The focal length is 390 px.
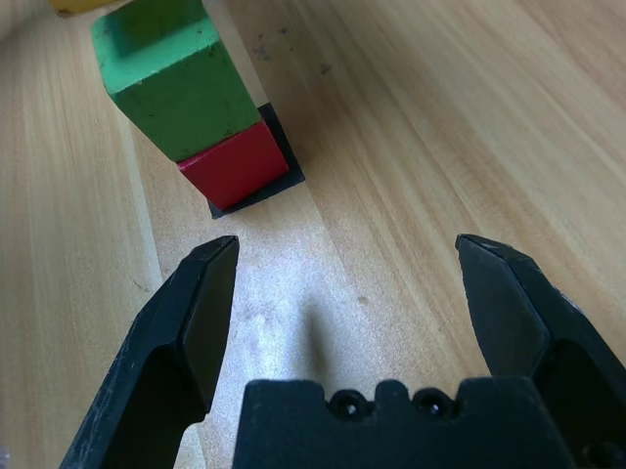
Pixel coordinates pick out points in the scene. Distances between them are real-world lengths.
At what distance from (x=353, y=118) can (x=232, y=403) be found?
0.14 metres

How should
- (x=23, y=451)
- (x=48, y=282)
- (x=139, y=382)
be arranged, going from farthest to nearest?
(x=48, y=282), (x=23, y=451), (x=139, y=382)

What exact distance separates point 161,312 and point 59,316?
0.13 m

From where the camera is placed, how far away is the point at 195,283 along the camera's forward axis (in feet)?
0.31

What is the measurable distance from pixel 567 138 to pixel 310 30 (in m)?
0.15

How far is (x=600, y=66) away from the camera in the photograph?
17.4cm

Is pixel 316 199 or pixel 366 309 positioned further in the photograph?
pixel 316 199

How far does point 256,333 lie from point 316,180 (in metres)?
0.08

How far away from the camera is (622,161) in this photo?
15.6 cm

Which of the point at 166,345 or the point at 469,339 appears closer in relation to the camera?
the point at 166,345

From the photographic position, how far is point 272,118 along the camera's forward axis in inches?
8.09

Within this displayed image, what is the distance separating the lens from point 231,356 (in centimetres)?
16.0

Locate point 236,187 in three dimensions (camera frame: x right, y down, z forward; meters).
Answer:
(-0.032, -0.022, 0.178)

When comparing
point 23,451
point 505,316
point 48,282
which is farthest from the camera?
point 48,282

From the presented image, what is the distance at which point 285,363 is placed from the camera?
15.4cm

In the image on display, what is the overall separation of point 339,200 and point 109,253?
11.9 centimetres

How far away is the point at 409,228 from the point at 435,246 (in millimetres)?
14

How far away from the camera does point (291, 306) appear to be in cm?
16.3

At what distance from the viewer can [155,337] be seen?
0.266 ft

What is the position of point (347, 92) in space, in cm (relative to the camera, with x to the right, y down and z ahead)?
(2.1, -7.4, 20.1)

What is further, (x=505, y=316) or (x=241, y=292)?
(x=241, y=292)

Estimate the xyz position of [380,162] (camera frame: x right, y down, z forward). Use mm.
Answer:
(35, -33, 181)

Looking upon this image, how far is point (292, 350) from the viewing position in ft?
0.51
